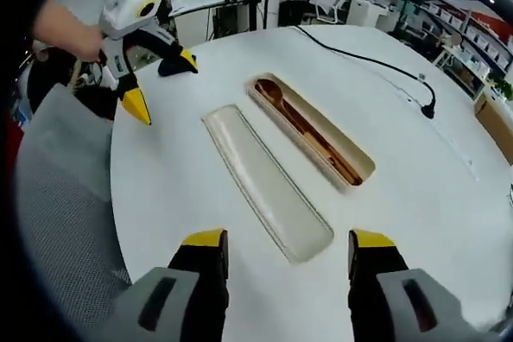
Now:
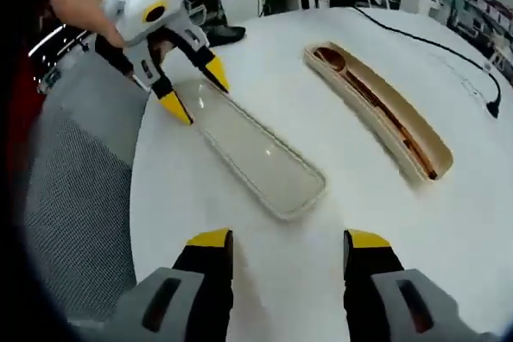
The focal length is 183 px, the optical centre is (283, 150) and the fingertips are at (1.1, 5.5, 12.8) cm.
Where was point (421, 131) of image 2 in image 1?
[347, 147]
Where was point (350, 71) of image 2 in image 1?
[286, 100]
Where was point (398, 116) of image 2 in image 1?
[327, 137]
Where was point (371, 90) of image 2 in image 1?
[304, 116]
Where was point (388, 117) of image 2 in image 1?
[316, 140]
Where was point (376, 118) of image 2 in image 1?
[305, 143]
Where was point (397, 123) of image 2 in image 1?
[325, 143]
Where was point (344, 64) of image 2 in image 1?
[280, 94]
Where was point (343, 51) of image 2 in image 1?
[280, 82]
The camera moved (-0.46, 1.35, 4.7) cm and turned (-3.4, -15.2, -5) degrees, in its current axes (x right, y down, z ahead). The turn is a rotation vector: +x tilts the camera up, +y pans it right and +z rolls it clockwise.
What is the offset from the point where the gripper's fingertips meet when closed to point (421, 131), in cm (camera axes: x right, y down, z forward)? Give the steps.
Same point in image 1: (347, 147)
Lens distortion: too large to triangulate
Estimated depth ≈ 14.8 cm
Right of the camera ≈ 14.2 cm
Down from the camera ≈ -1.9 cm
Offset = (right, down, depth) − fingertips = (14.2, -1.9, 14.8) − (1.1, 5.5, 12.8) = (13.1, -7.4, 2.0) cm
If I closed now, would that point be between the fingertips? no
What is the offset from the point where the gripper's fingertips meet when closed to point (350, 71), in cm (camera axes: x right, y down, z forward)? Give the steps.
Same point in image 1: (286, 100)
Lens distortion: too large to triangulate
Estimated depth ≈ 20.9 cm
Right of the camera ≈ 8.6 cm
Down from the camera ≈ -10.2 cm
Offset = (right, down, depth) − fingertips = (8.6, -10.2, 20.9) − (1.1, 5.5, 12.8) = (7.5, -15.7, 8.1) cm
If I closed now, would that point be between the fingertips? no
